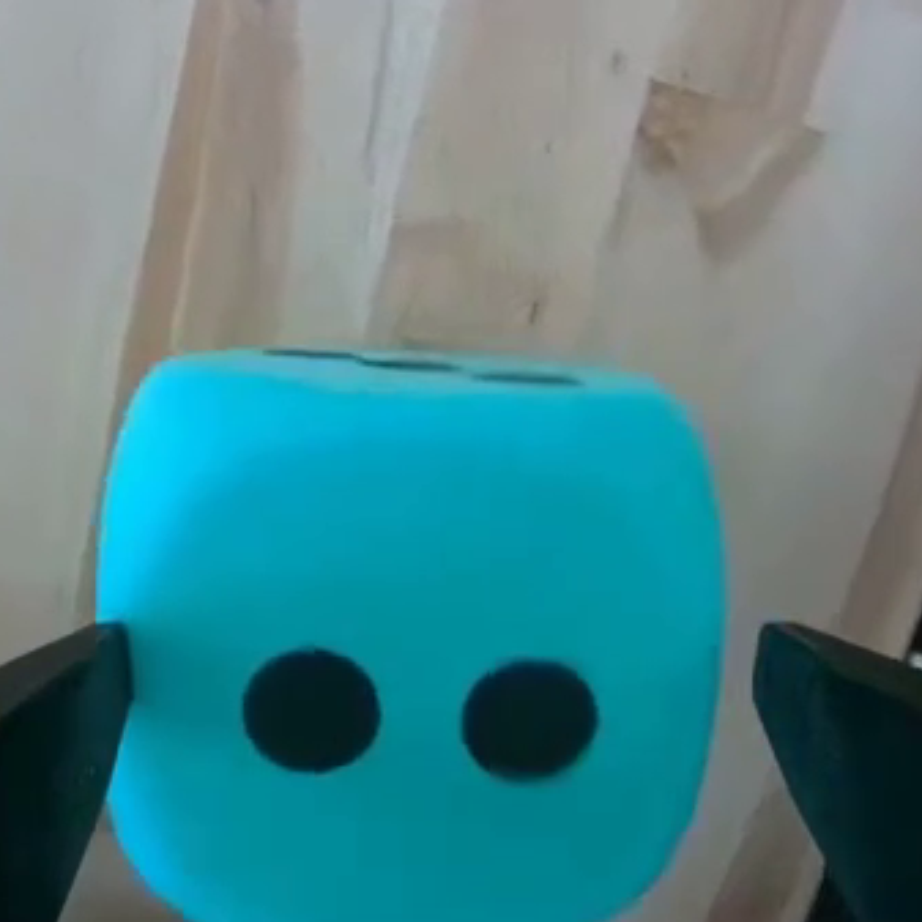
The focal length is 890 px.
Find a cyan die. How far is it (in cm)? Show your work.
Position in the image: (409, 551)
Edges: (133, 652), (718, 665)
Apparent span = √((718 − 133)² + (665 − 652)²) = 585 px
Real span ≈ 7.0 cm
Depth = focal length × real span ÷ apparent span = 890 × 7.0 ÷ 585 = 10.6 cm
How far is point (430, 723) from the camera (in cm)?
10.4
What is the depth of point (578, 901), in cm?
11.0
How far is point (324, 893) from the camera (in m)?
0.108
